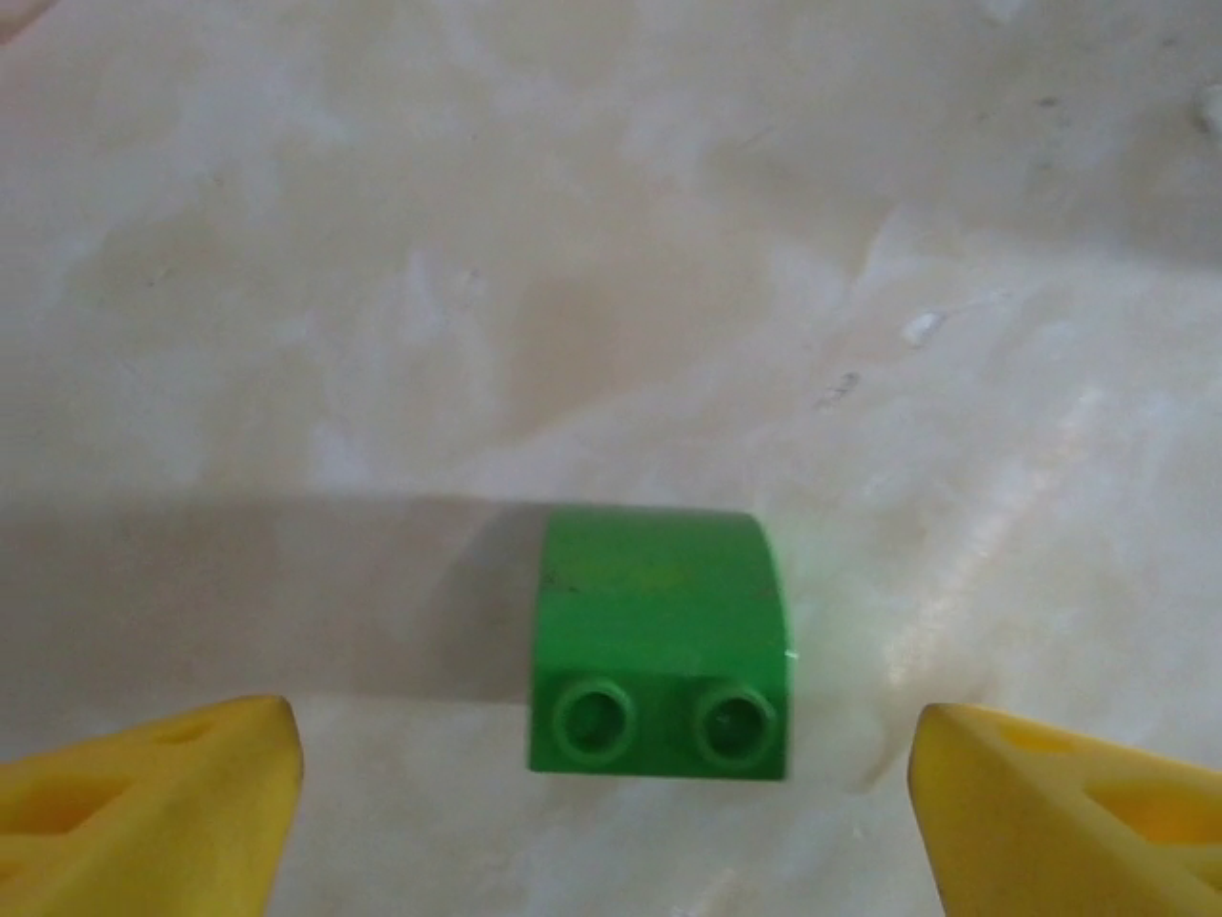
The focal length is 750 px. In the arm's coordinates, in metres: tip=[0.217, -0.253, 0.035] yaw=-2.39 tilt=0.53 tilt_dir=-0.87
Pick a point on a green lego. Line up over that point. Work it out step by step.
Green lego: pixel (657, 612)
Where the gripper would land: (604, 739)
Offset right in the image ≈ 0.007 m
Offset up in the image ≈ 0.016 m
Image right, in the arm's axes = (cos(yaw), sin(yaw)) = (cos(-2.39), sin(-2.39)) = (-0.731, -0.683)
Image up, in the arm's axes = (-sin(yaw), cos(yaw)) = (0.683, -0.731)
Move = offset right · image right + offset up · image up = 0.007 · (-0.731, -0.683) + 0.016 · (0.683, -0.731) = (0.006, -0.016) m
Goal = tip + move = (0.217, -0.253) + (0.006, -0.016) = (0.223, -0.269) m
Distance to move = √(0.006² + (-0.016)²) = 0.017 m
Lined up to begin with (within 0.02 m)? 0.017 < 0.02, so yes
